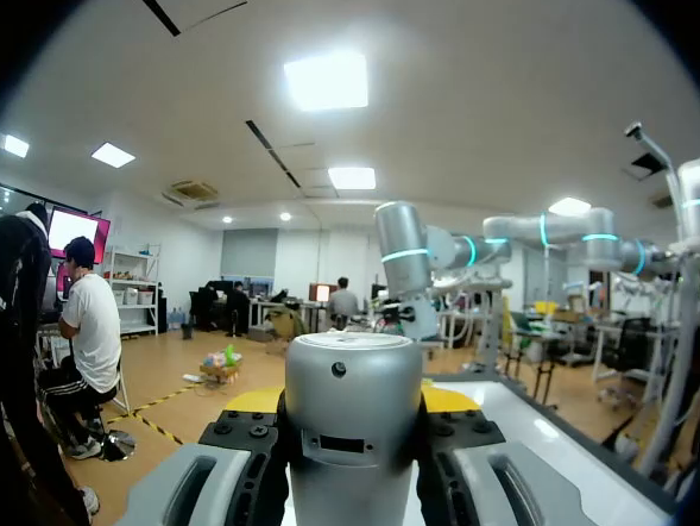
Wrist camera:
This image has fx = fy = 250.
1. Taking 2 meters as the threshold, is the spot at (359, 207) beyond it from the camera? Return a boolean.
True
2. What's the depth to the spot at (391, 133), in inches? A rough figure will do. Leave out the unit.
92
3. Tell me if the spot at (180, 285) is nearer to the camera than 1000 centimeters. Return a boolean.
True
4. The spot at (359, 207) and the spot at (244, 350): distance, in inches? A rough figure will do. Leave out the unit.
123
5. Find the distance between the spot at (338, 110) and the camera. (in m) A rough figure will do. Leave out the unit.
2.00
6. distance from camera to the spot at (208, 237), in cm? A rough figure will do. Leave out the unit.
538
